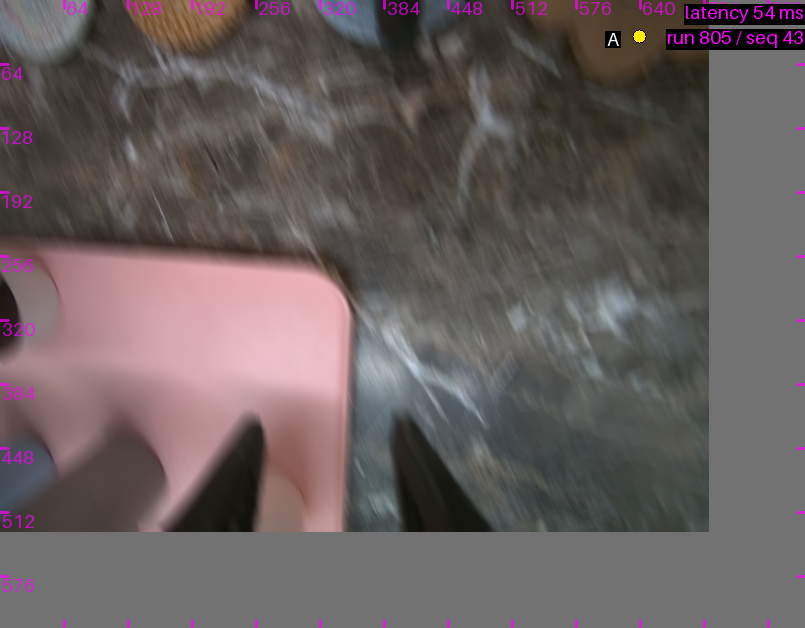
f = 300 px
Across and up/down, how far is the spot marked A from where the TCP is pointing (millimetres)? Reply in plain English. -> Slide 147 mm to the right and 114 mm up.
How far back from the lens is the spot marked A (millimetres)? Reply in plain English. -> The depth is 139 mm.
